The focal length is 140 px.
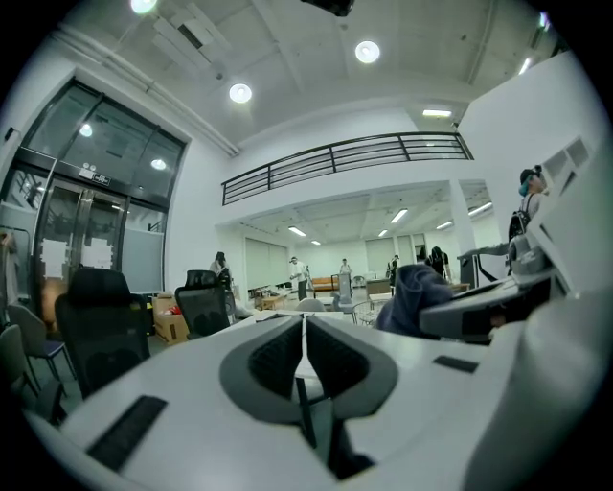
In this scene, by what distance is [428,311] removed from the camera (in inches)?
3.92

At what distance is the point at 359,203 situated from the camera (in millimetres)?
3493

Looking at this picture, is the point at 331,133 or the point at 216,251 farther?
the point at 216,251

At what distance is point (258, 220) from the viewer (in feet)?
13.579

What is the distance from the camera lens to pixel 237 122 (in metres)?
2.892

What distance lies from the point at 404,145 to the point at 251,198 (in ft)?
11.574

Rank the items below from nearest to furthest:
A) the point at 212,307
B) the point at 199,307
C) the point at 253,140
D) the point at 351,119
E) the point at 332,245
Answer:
the point at 199,307
the point at 212,307
the point at 351,119
the point at 253,140
the point at 332,245

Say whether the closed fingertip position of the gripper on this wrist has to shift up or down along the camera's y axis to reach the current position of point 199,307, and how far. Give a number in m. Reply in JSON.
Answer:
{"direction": "down", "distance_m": 0.497}

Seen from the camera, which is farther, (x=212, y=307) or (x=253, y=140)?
(x=253, y=140)

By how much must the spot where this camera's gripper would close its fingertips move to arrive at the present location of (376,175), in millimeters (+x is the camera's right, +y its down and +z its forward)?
(1281, -1316, 2164)

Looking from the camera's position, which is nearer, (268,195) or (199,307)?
(199,307)

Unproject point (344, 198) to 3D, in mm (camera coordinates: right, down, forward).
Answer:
(928, -1094, 3225)

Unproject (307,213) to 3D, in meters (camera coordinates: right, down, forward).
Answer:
(0.093, -0.899, 3.945)

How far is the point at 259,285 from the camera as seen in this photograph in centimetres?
503.2

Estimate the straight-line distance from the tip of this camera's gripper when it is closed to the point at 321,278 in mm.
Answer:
6020

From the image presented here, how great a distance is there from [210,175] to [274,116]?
230.4 centimetres

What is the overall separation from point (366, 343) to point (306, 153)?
3610mm

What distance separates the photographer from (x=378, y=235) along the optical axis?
18.317 ft

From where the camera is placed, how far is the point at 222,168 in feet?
12.141

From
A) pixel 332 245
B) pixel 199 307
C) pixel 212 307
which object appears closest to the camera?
pixel 199 307

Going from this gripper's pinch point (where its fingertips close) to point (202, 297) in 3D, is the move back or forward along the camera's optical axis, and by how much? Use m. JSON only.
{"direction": "forward", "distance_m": 1.023}

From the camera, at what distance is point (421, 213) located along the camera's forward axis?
3988 millimetres

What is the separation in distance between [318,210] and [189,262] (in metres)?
3.381

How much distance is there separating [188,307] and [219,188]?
370.0cm

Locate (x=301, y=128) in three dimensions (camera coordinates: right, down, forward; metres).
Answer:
(-0.087, -3.103, 3.192)

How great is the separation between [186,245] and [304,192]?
278.2 cm

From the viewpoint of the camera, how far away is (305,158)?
9.794 ft
